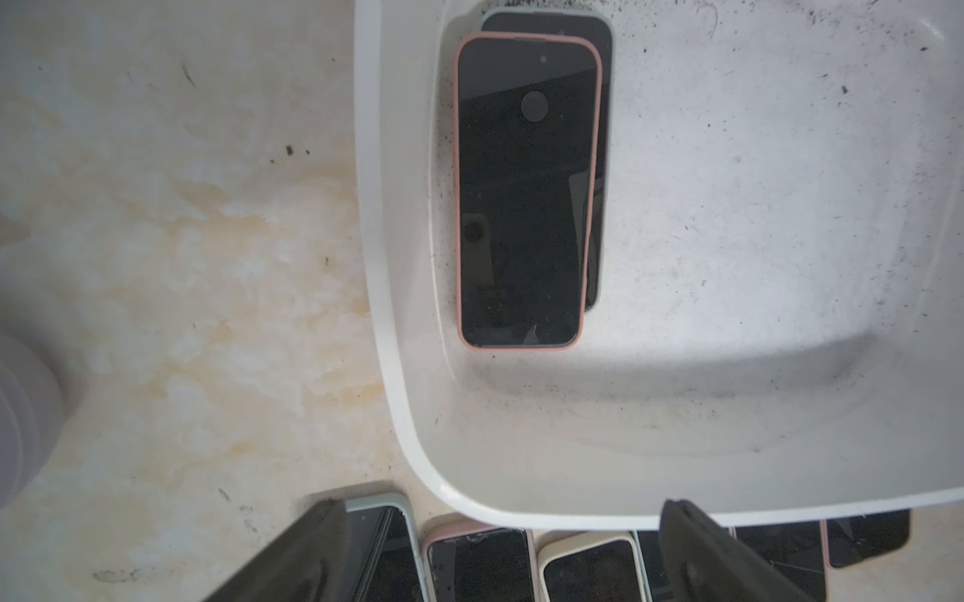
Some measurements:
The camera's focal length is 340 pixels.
> Is the target, the white storage box near (758, 383), left or right of where the fingers are?
right
> In the gripper's frame of reference, is the pink-cased phone near (483, 34) up or down from the jaws' axis, and how much in inches? No need to be exact. Use signs: + is down.
-5
> Tell me the distance from the viewpoint to the white storage box near (758, 383). I need it in inches. No need to be exact.
9
> Along the approach direction, how far is the pink-cased phone near (483, 34) past the fingertips in inches? No need to be exact.
6
